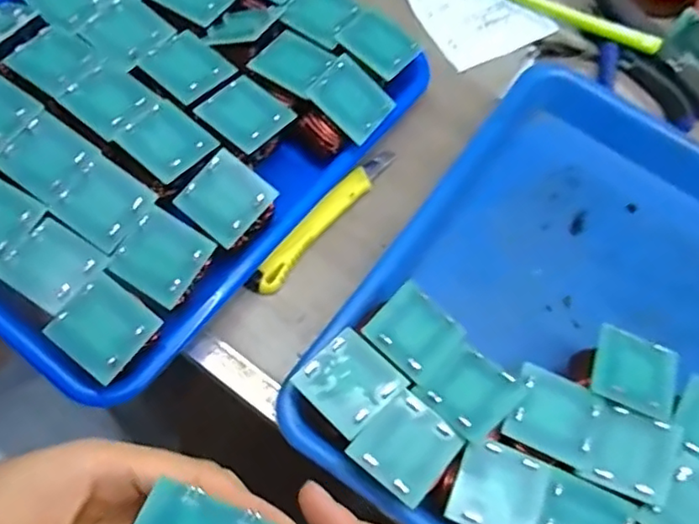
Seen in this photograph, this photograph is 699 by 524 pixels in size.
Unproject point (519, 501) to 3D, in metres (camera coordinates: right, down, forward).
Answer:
(0.085, 0.121, 0.293)

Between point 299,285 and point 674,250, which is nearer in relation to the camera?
point 299,285

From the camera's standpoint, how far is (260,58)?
407mm

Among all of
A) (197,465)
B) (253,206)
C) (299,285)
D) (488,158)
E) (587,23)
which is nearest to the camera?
(197,465)

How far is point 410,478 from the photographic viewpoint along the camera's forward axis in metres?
0.296

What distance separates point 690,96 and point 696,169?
0.233ft

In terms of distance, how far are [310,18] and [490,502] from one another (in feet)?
1.074

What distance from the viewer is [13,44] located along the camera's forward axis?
0.384 metres

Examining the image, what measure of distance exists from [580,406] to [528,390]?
3.0 centimetres

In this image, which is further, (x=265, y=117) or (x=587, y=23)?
(x=587, y=23)

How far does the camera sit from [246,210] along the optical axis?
35.1cm

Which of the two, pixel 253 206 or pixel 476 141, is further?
pixel 476 141

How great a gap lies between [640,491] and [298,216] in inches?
9.66

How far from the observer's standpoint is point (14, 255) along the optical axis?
32.0 centimetres

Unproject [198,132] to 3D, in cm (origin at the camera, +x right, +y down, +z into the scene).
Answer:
(-9.5, -7.8, 37.7)

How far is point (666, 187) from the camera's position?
0.452 metres

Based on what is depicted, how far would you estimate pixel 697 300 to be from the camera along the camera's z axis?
0.425m

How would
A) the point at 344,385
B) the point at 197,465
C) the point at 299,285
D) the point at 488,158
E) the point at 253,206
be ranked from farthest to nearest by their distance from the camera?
1. the point at 488,158
2. the point at 299,285
3. the point at 253,206
4. the point at 344,385
5. the point at 197,465

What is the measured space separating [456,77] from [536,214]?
0.129 meters

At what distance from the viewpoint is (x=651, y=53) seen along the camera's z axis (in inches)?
19.70

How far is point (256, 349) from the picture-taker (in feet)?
1.227

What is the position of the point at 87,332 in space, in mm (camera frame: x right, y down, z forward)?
(-140, 38, 307)

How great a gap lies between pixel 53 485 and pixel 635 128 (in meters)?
0.440
